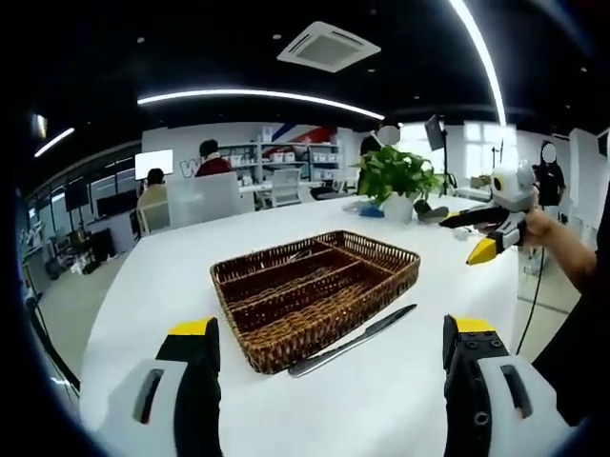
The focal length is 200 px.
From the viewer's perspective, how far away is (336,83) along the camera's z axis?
3.084 meters

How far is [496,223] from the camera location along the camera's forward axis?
255 millimetres

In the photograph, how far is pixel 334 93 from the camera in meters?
3.546

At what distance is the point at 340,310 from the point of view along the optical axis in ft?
0.780

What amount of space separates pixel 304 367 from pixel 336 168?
578.8cm

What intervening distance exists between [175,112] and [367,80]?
4101 millimetres

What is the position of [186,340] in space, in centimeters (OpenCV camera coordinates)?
(-6.4, 5.0, 6.9)

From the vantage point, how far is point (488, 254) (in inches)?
8.21

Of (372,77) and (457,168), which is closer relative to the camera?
(372,77)

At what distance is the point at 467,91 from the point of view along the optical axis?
2365mm

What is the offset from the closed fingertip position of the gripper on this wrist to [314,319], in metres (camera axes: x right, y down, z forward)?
(-0.011, 0.076, 0.159)

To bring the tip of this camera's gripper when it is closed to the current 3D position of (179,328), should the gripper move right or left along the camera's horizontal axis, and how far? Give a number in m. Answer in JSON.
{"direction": "left", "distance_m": 0.070}

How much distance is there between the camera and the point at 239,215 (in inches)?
41.52

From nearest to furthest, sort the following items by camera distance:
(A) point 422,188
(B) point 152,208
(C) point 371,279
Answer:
(C) point 371,279, (A) point 422,188, (B) point 152,208

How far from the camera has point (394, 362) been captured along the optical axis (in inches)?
7.90

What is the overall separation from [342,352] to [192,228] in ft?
3.035

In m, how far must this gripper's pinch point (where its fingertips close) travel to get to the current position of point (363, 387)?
0.135

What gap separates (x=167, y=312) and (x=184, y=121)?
16.521 ft

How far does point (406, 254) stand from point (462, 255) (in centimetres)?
22.4

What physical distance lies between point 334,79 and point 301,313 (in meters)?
3.988

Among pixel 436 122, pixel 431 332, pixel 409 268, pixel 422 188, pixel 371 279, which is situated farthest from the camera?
pixel 436 122

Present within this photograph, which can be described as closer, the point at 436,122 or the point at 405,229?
the point at 405,229

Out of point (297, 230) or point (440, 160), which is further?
point (440, 160)

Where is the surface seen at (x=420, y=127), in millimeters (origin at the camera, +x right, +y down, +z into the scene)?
(2465, -2724, 4151)

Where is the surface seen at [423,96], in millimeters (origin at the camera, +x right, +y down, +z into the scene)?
(2150, -2961, 3178)

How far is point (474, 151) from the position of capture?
11.431 feet

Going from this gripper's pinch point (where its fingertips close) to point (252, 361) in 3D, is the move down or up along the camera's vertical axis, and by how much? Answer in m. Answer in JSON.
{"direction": "down", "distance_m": 0.093}
